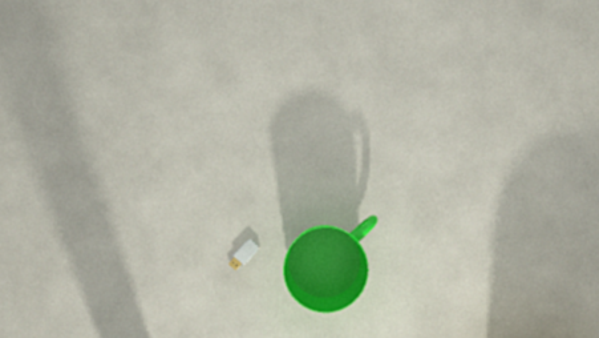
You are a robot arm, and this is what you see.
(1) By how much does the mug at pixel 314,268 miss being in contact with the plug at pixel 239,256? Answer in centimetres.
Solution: 3.6
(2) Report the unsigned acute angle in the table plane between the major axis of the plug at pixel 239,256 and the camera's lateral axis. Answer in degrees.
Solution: 47
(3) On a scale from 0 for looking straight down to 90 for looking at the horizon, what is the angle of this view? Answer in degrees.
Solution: 6
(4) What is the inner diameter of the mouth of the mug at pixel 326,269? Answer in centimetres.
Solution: 8.7
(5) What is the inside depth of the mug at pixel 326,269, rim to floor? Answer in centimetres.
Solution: 6.9
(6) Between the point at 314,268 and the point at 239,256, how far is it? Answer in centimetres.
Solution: 8.9
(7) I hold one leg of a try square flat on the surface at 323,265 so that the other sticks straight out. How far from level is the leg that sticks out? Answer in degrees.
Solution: 90
